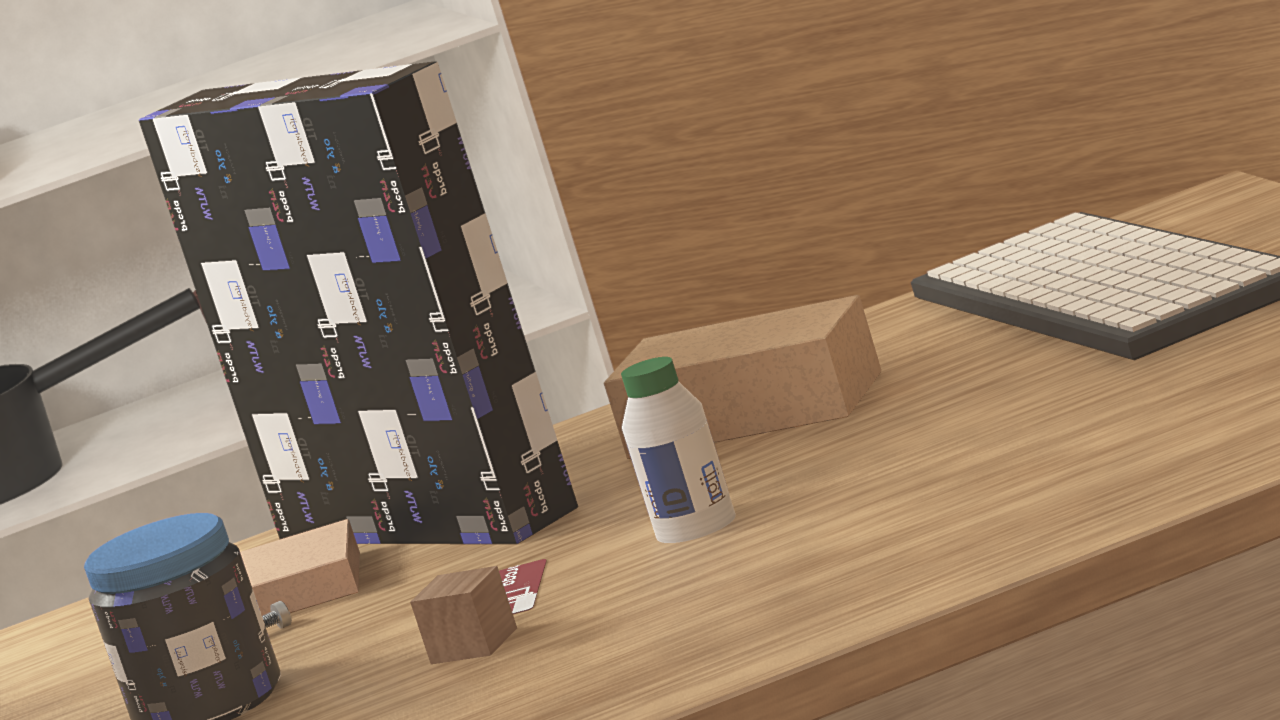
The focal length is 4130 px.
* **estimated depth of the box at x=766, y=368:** 2.5m.
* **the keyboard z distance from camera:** 2.5m.
